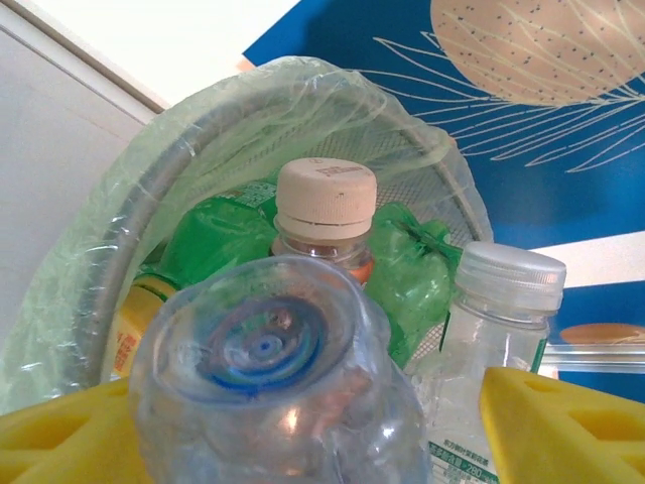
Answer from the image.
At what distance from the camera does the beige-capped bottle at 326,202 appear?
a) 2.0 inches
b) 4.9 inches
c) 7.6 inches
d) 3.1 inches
b) 4.9 inches
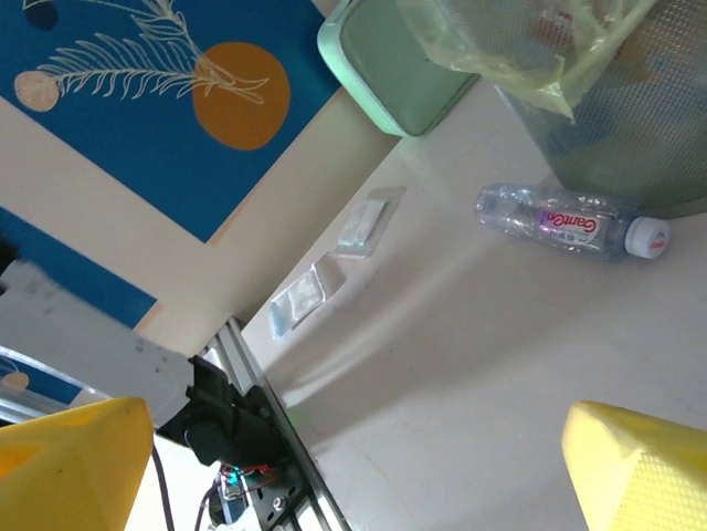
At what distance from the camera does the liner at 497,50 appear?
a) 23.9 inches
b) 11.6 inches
b) 11.6 inches
